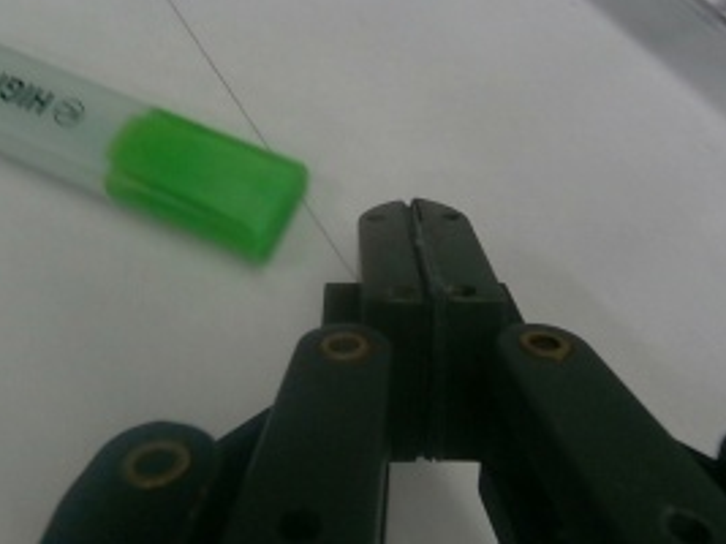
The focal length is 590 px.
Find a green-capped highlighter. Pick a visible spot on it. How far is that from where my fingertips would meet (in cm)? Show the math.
Where the fingertips would meet: at (401, 251), depth ~ 11.2 cm
Green-capped highlighter: at (178, 170), depth ~ 12.7 cm
Forward = object depth - fingertip depth = 12.7 - 11.2 = 1.5 cm
Right of the fingertips ~ -4.7 cm
Down from the fingertips ~ -1.7 cm
Straight-line distance = sqrt(forward**2 + right**2 + down**2) = sqrt(1.5**2 + (-4.7)**2 + (-1.7)**2) = 5.2 cm
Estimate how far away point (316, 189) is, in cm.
14.0
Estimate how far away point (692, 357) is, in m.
0.120
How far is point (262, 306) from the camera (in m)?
0.129
